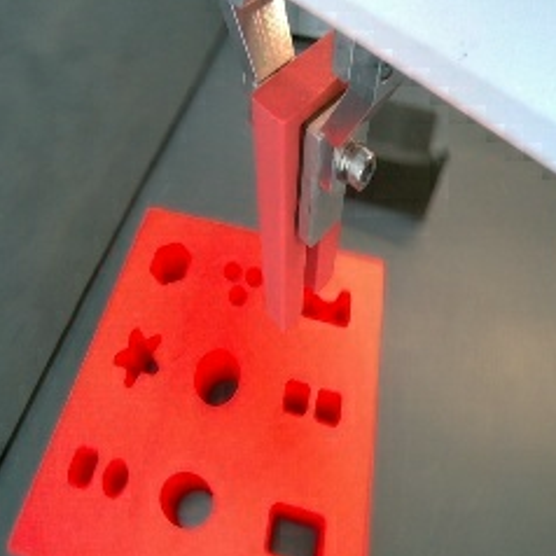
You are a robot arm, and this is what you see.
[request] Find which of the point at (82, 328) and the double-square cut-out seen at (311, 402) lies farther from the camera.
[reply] point at (82, 328)
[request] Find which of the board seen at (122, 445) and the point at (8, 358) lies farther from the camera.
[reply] point at (8, 358)
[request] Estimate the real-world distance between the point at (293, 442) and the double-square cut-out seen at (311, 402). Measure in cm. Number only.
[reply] 2.7
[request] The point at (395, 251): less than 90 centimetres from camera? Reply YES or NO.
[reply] YES
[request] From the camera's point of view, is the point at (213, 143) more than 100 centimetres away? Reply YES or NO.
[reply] NO
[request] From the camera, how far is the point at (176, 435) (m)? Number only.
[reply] 0.266
